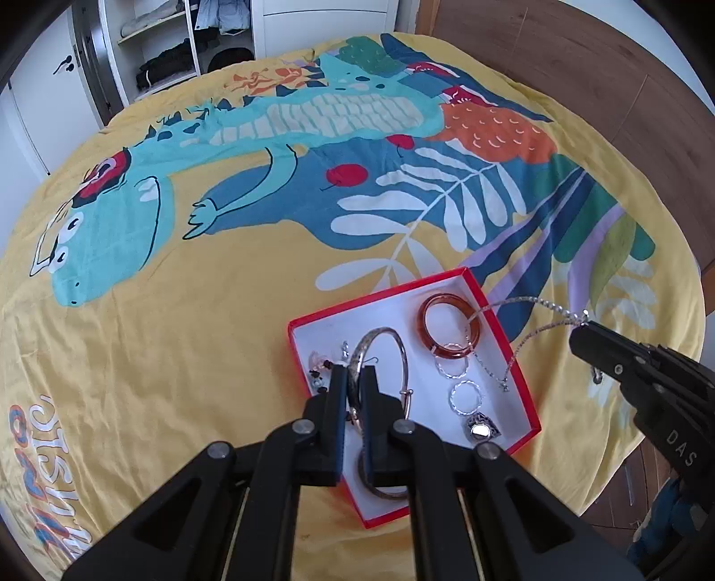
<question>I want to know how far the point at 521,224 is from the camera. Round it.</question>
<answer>14 in</answer>
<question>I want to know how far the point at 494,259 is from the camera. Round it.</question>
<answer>13 in</answer>
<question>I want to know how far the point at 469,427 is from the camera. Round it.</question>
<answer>10 in</answer>
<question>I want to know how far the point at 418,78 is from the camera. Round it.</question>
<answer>20 in</answer>
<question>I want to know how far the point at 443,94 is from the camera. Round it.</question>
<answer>19 in</answer>
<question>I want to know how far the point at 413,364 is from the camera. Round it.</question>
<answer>11 in</answer>
